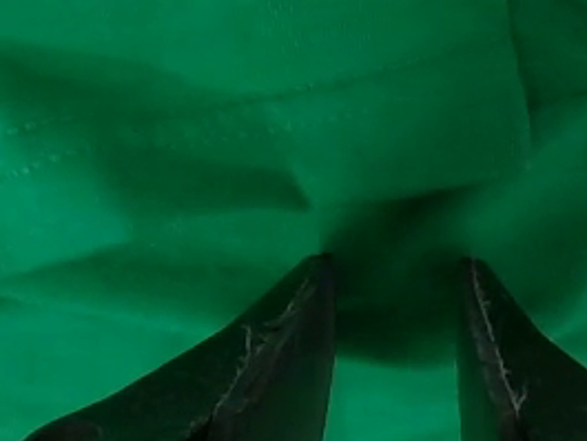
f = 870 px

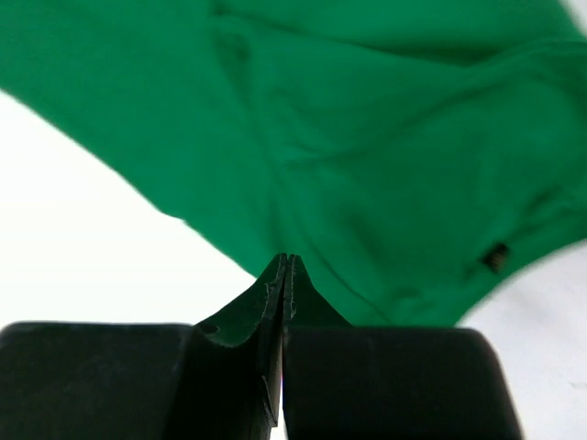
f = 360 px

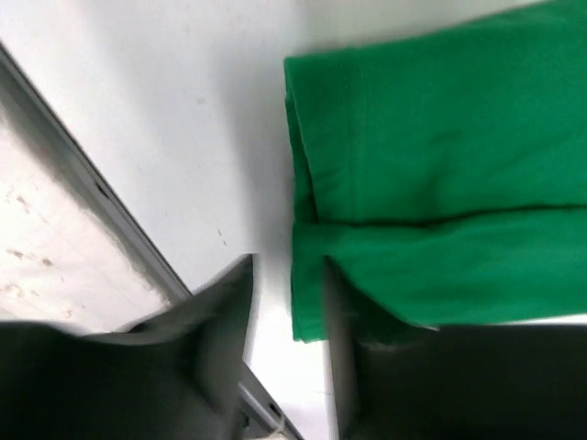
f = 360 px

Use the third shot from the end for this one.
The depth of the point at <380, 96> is 14.0cm.
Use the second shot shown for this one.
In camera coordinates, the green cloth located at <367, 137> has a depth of 18.6cm.
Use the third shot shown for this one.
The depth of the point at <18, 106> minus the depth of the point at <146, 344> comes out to 6.4cm.
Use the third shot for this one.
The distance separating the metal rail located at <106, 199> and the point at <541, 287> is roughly 22.2cm.
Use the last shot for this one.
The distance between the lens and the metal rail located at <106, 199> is 15.4cm.
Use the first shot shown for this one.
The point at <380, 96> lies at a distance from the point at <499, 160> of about 2.4cm.
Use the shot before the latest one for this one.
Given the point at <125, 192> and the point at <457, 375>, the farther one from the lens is the point at <125, 192>.
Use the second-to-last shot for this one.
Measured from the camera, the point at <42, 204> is 20.8cm away.
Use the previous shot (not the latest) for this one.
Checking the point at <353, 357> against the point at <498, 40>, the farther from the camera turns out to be the point at <498, 40>.
